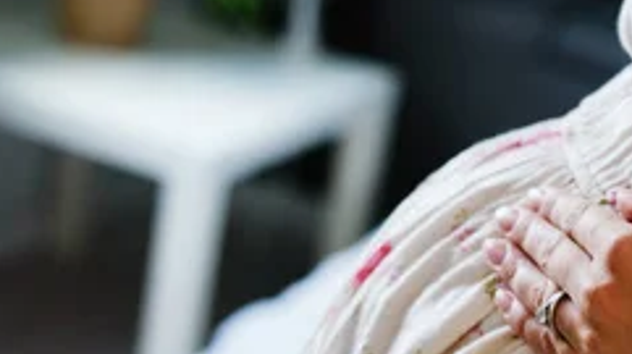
Q1. How much distance separates the camera from the terracotta plant pot?
A1. The camera is 10.2 feet from the terracotta plant pot.

